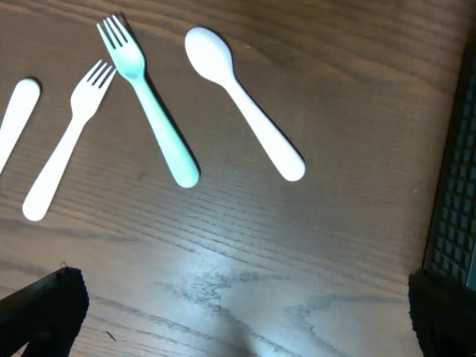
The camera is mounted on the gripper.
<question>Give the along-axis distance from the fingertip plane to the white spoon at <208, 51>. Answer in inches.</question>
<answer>roughly 9.6 in</answer>
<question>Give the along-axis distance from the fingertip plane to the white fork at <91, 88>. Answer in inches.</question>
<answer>roughly 9.3 in</answer>
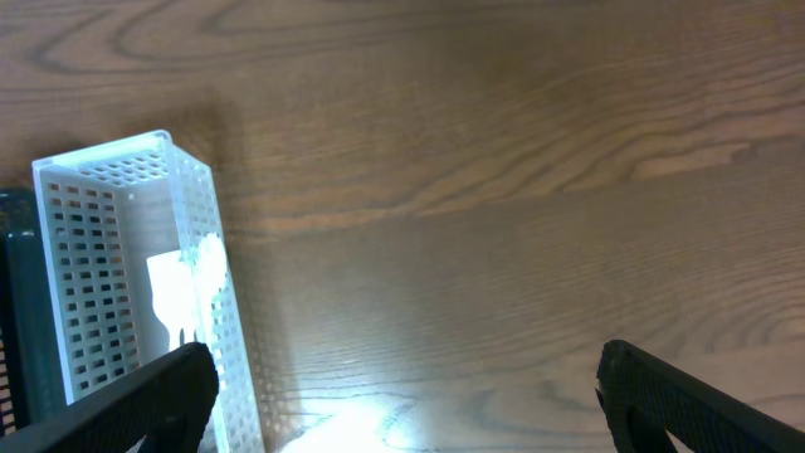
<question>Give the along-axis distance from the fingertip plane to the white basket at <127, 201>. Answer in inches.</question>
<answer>roughly 12.8 in</answer>
